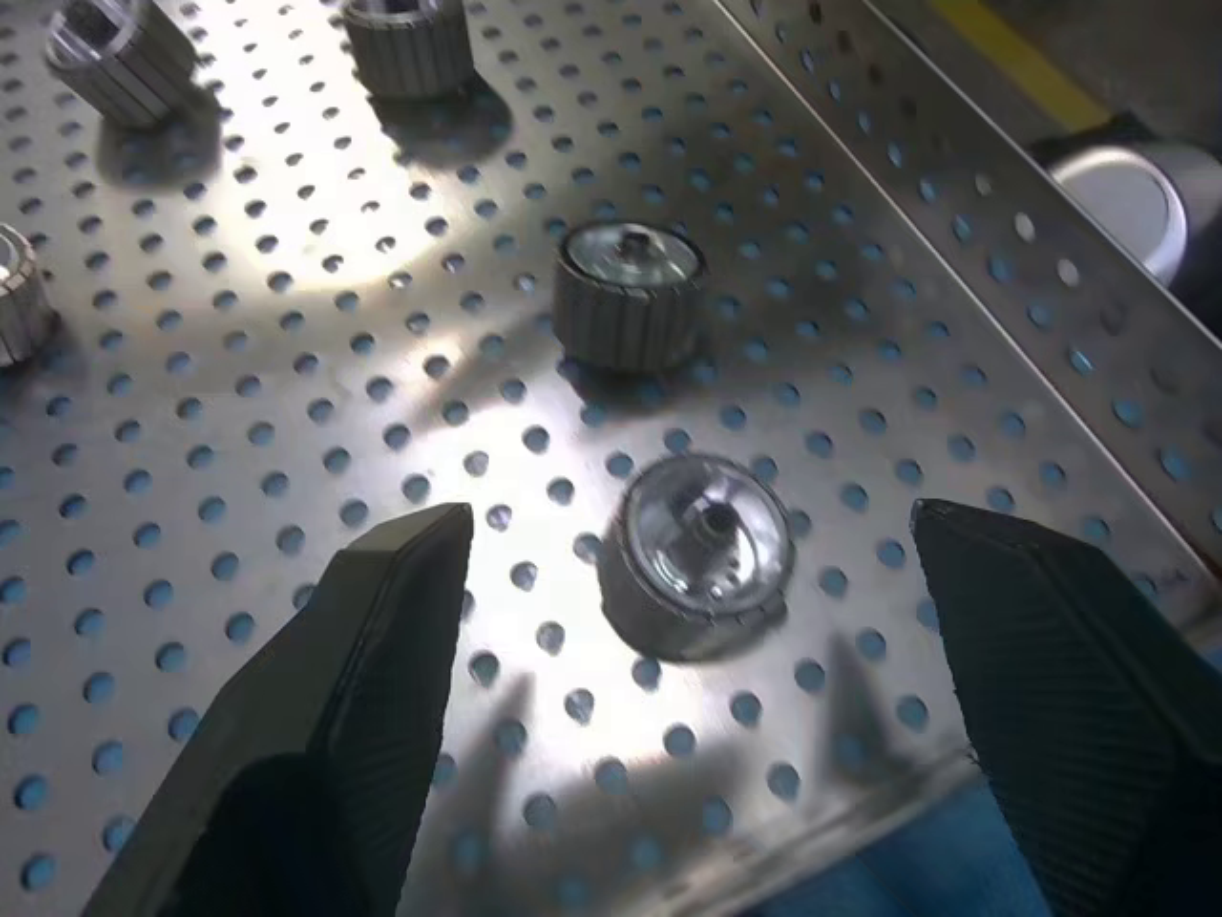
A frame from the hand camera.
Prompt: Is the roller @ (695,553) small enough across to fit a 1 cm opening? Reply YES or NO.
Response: NO

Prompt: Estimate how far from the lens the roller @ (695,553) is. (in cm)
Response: Roughly 14.0 cm from the viewpoint.

